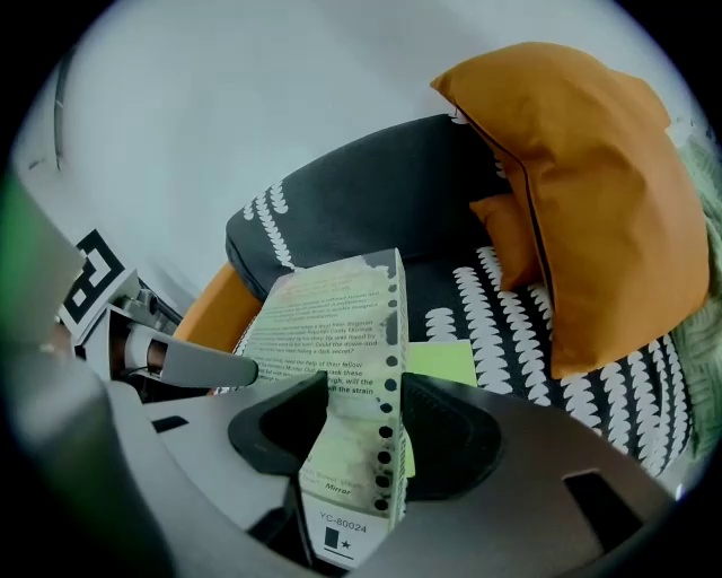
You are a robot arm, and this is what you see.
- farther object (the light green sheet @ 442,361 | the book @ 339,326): light green sheet
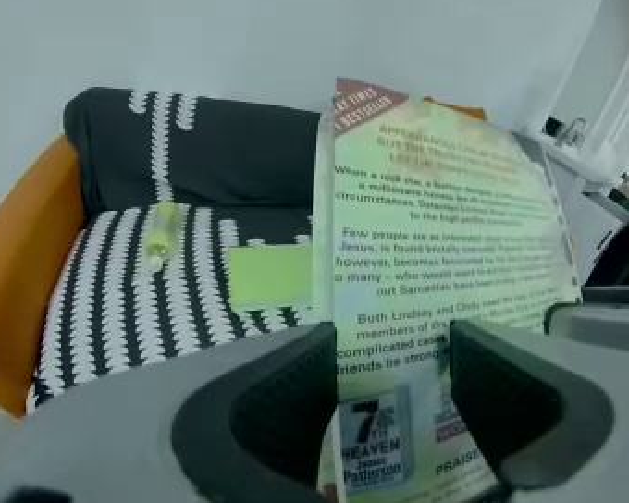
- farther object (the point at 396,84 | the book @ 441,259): point at 396,84
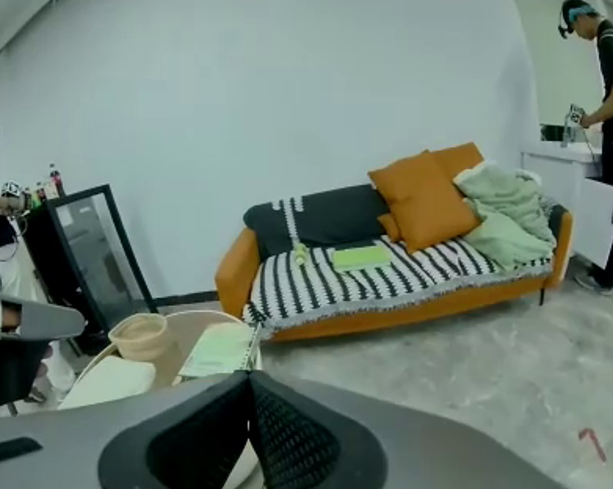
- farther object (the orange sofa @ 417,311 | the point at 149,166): point at 149,166
